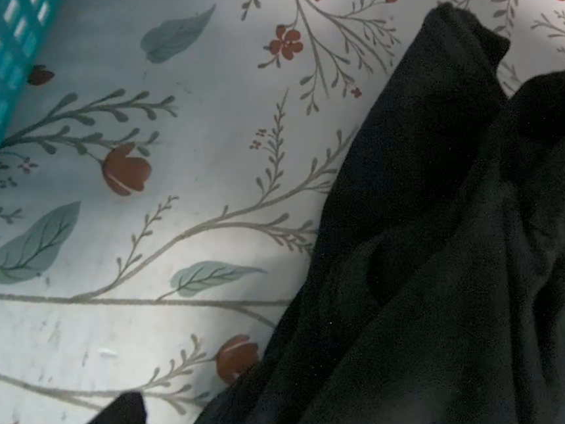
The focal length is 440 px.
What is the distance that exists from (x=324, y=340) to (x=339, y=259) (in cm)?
2.7

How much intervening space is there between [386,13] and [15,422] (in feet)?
0.619

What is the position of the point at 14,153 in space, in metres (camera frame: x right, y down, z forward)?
(-0.087, -0.020, 0.166)

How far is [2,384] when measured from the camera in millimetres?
163

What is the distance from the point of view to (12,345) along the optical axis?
0.164m

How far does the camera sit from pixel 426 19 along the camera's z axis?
16.7 cm

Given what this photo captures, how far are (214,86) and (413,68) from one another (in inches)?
3.07

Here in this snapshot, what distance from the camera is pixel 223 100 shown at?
0.566 ft

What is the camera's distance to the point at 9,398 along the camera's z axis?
0.163 metres

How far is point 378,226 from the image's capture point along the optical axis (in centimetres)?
16.7

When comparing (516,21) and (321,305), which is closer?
(321,305)

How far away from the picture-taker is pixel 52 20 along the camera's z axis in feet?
0.552

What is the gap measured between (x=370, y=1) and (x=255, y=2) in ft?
0.158

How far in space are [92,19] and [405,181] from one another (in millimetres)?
128

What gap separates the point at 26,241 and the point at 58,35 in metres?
0.068

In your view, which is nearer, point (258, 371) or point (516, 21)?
point (258, 371)

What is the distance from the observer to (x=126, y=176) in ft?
0.553

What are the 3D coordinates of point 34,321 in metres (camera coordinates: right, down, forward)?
(-0.077, 0.032, 0.164)

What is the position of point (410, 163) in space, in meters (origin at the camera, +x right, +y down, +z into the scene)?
(0.051, -0.018, 0.167)

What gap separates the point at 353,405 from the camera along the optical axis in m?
0.139
